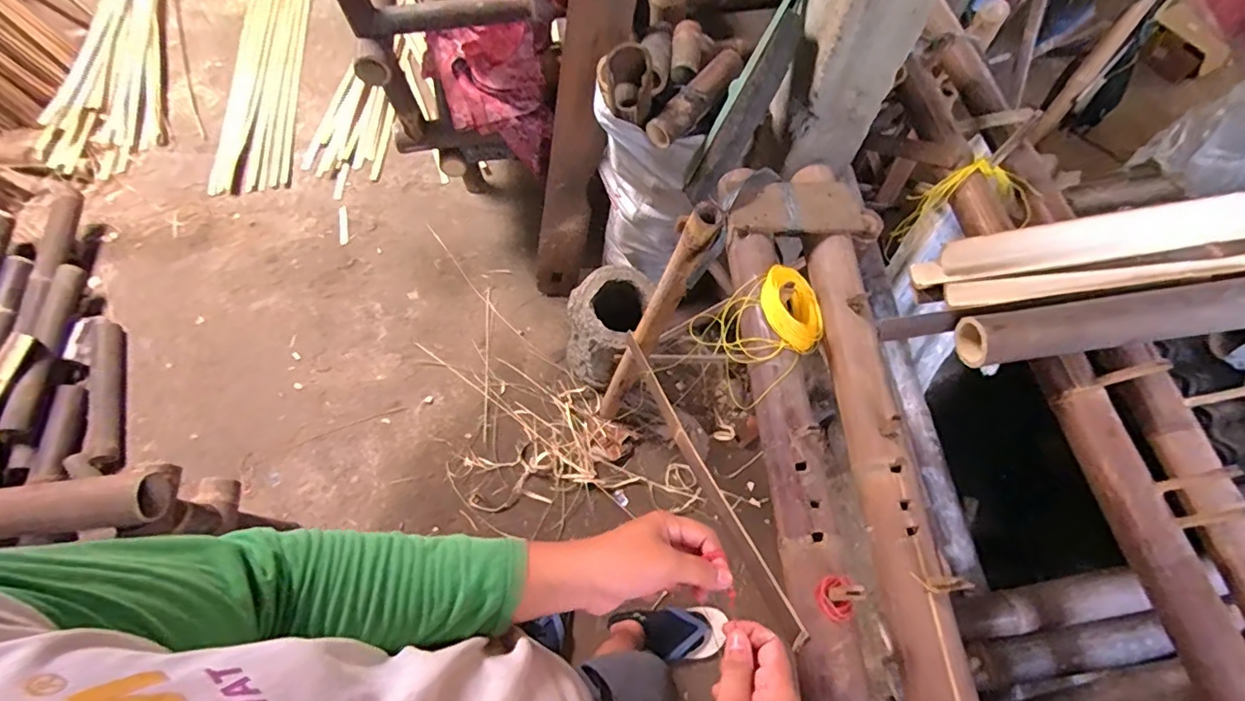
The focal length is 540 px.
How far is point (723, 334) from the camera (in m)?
0.674
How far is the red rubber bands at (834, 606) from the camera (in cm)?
55.9
